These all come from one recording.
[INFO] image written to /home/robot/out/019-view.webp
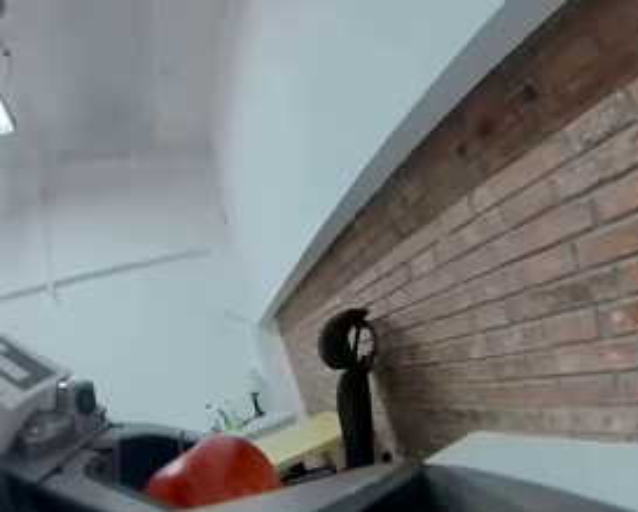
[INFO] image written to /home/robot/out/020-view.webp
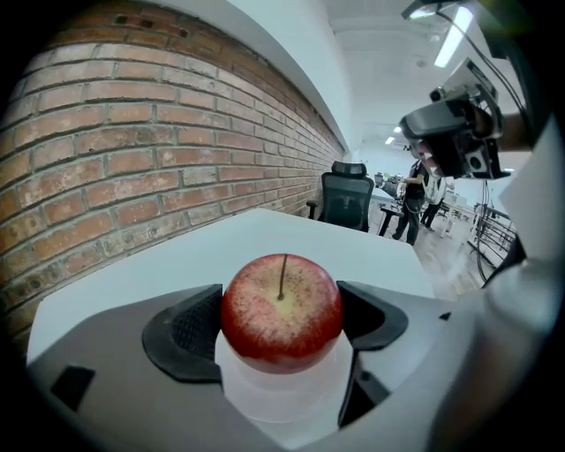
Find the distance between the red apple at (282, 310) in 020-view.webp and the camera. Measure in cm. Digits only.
6.7
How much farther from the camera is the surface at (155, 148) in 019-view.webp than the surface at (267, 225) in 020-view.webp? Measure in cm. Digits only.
255.5
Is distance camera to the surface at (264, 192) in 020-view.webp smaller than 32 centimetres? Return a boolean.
false
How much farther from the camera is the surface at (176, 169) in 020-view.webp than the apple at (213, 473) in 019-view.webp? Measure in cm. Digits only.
10.2
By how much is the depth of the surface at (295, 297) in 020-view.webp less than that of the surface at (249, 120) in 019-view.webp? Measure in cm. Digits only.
163.9
